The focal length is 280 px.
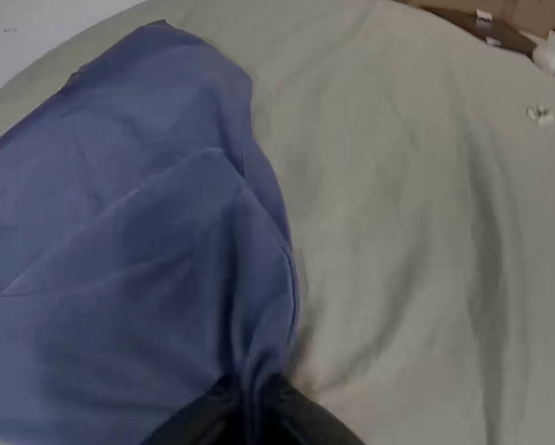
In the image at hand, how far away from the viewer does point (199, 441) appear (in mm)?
55

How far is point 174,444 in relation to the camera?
53 mm

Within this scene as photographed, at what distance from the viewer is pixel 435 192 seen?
15.0 cm

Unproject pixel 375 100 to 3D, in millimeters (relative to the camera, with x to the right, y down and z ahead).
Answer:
(76, -95, 198)

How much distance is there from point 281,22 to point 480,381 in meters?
0.404

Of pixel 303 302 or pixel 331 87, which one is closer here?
pixel 303 302

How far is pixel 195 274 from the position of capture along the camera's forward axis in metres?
0.139

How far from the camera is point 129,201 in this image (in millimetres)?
163

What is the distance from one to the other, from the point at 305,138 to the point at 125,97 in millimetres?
179

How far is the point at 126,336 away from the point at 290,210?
4.37 inches

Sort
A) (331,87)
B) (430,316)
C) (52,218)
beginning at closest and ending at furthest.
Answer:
1. (430,316)
2. (52,218)
3. (331,87)

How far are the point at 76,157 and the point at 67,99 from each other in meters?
0.129

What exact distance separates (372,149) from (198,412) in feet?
0.548

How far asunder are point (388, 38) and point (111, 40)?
0.480m

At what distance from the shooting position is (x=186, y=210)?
158mm

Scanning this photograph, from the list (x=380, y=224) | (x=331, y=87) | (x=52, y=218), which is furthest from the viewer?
(x=331, y=87)

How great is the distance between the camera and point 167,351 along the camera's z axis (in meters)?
0.119

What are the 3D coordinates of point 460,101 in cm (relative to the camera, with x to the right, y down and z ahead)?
(15.8, -10.8, 19.8)

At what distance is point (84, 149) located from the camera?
20.2 centimetres

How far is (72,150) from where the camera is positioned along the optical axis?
0.206 metres

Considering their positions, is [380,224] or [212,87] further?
[212,87]

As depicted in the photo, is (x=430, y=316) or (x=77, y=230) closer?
(x=430, y=316)

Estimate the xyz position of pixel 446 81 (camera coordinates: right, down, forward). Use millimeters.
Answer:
(159, -135, 216)
